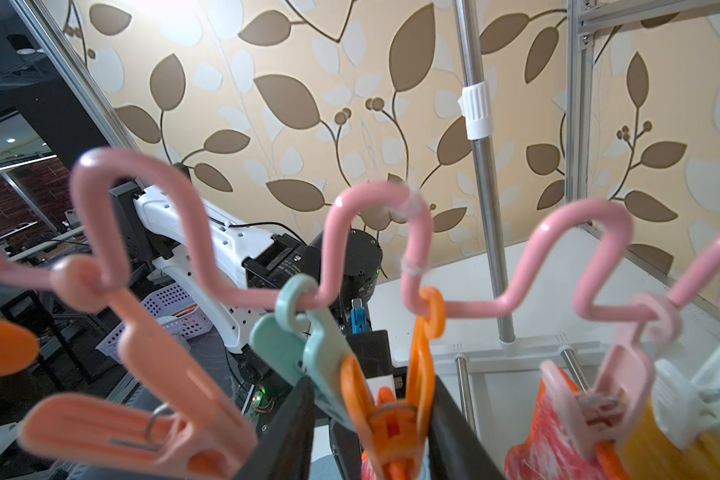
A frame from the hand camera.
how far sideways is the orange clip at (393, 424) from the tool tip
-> right by 8 millimeters
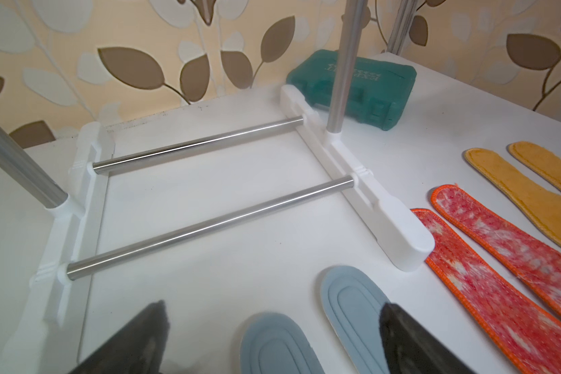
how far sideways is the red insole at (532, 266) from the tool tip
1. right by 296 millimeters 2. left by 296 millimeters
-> 1. right by 296 millimeters
